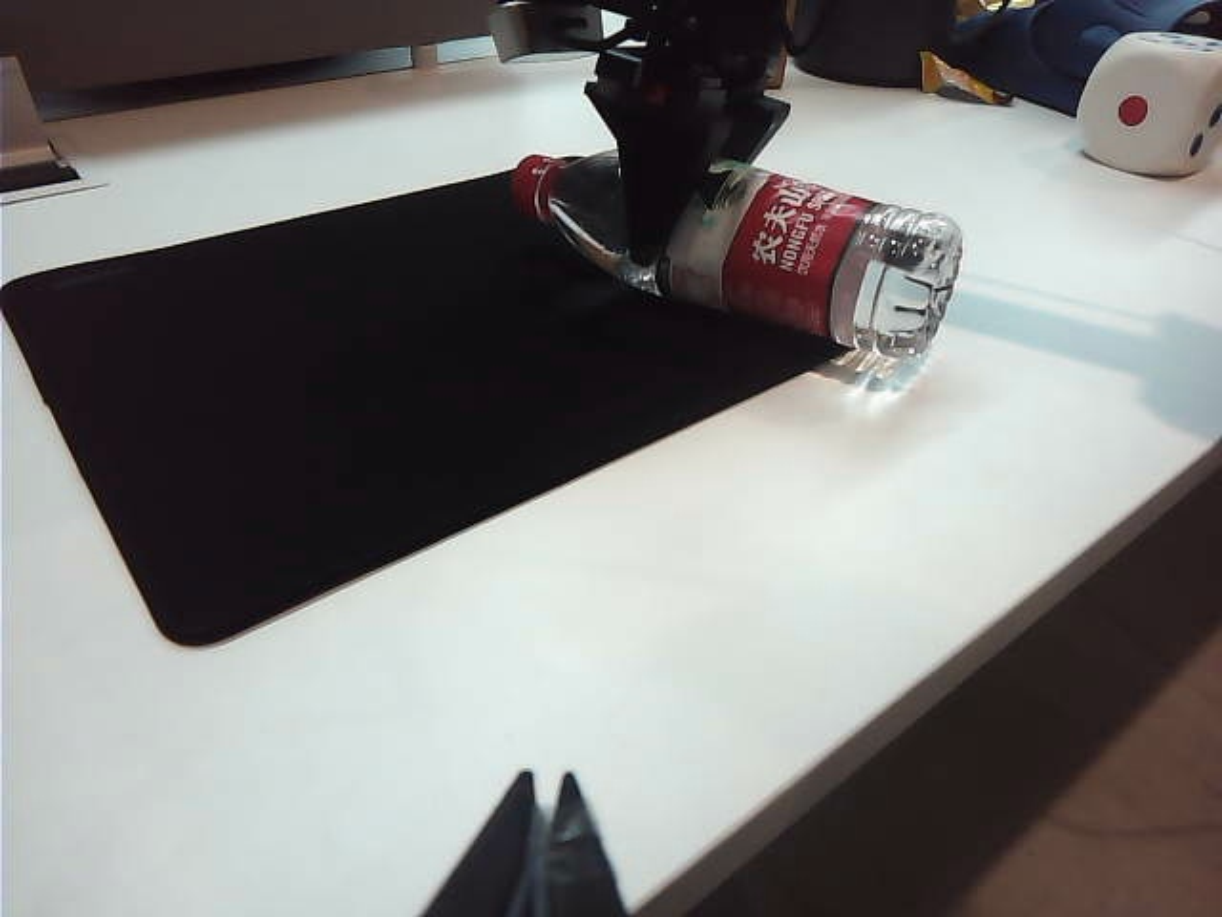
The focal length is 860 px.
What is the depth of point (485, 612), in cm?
27.1
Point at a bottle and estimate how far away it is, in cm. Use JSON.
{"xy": [816, 258], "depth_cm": 36.4}
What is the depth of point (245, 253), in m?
0.46
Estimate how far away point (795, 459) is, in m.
0.34
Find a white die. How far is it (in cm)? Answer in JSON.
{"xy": [1152, 96], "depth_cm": 59.8}
